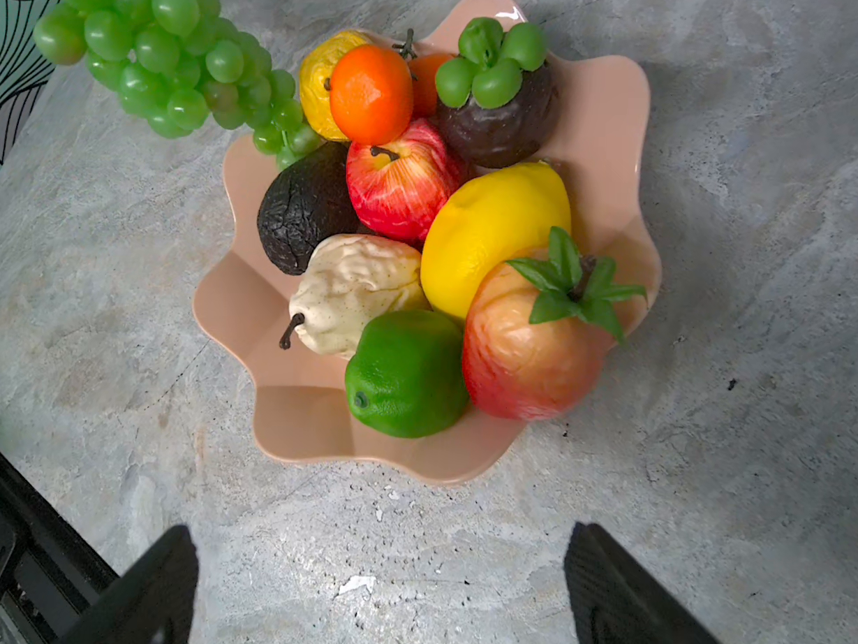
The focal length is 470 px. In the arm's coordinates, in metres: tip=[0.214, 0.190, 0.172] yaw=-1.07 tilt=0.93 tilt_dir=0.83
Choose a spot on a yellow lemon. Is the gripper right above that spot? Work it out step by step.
Yellow lemon: pixel (497, 219)
Going straight down, the gripper lands at: (509, 514)
Gap right in the picture ≈ 0.019 m, after correcting for the viewing angle (in raw pixels, the point is left of the landing spot)
Gap up in the picture ≈ 0.113 m
Picture right, in the arm's axes = (cos(yaw), sin(yaw)) = (cos(-1.07), sin(-1.07)) = (0.480, -0.877)
Picture up, in the arm's axes = (-sin(yaw), cos(yaw)) = (0.877, 0.480)
Move = gap right × picture right + gap up × picture up = 0.019 × (0.480, -0.877) + 0.113 × (0.877, 0.480) = (0.108, 0.038) m
Goal = tip + move = (0.214, 0.190) + (0.108, 0.038) = (0.322, 0.228) m
Length of the move = √(0.108² + 0.038²) = 0.114 m
Lined up (within 0.02 m)? 0.114 ≥ 0.02, so no
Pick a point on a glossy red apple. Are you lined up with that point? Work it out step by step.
Glossy red apple: pixel (404, 175)
Going straight down, the gripper lands at: (509, 514)
Gap right in the picture ≈ -0.023 m
Gap up in the picture ≈ 0.148 m
Picture right, in the arm's axes = (cos(yaw), sin(yaw)) = (cos(-1.07), sin(-1.07)) = (0.480, -0.877)
Picture up, in the arm's axes = (-sin(yaw), cos(yaw)) = (0.877, 0.480)
Move = gap right × picture right + gap up × picture up = -0.023 × (0.480, -0.877) + 0.148 × (0.877, 0.480) = (0.119, 0.091) m
Goal = tip + move = (0.214, 0.190) + (0.119, 0.091) = (0.333, 0.281) m
Length of the move = √(0.119² + 0.091²) = 0.150 m
Lined up (within 0.02 m)? 0.150 ≥ 0.02, so no
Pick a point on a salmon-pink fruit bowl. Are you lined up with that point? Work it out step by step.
Salmon-pink fruit bowl: pixel (306, 429)
Going straight down, the gripper lands at: (509, 514)
Gap right in the picture ≈ -0.086 m
Gap up in the picture ≈ 0.038 m
Picture right, in the arm's axes = (cos(yaw), sin(yaw)) = (cos(-1.07), sin(-1.07)) = (0.480, -0.877)
Picture up, in the arm's axes = (-sin(yaw), cos(yaw)) = (0.877, 0.480)
Move = gap right × picture right + gap up × picture up = -0.086 × (0.480, -0.877) + 0.038 × (0.877, 0.480) = (-0.008, 0.094) m
Goal = tip + move = (0.214, 0.190) + (-0.008, 0.094) = (0.206, 0.284) m
Length of the move = √((-0.008)² + 0.094²) = 0.094 m
Lined up (within 0.02 m)? 0.094 ≥ 0.02, so no
